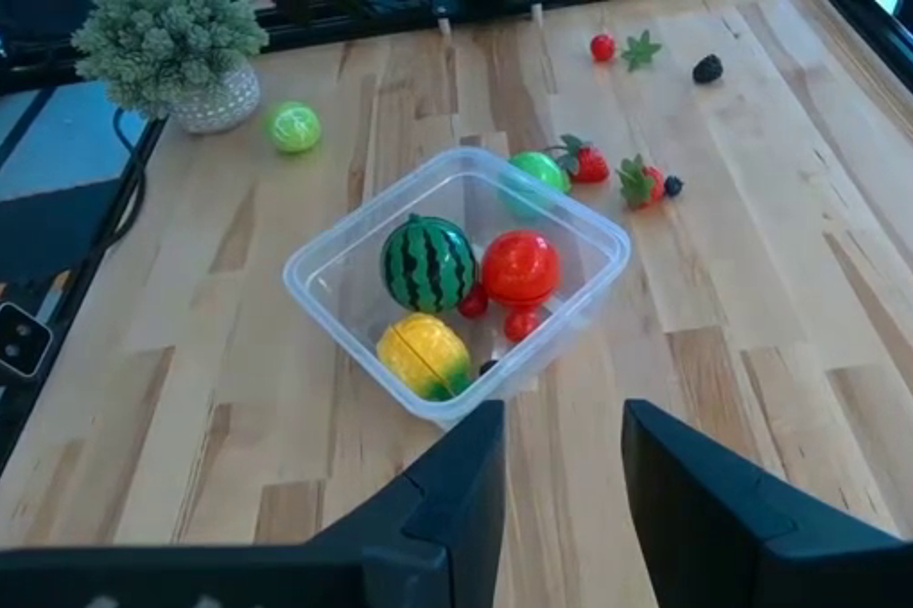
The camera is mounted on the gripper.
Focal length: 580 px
> Tell me how much farther the gripper must advance to line up with the dark-striped green fruit.
approx. 26.5 cm
> How far sideways must you move the gripper to be aligned with the small red cherry located at 519,316?
0.7 cm to the left
> How much do the fingers need to go left or right to get in line with the dark-striped green fruit?
6.6 cm to the left
> the depth at the small red cherry located at 519,316?
approx. 38.8 cm
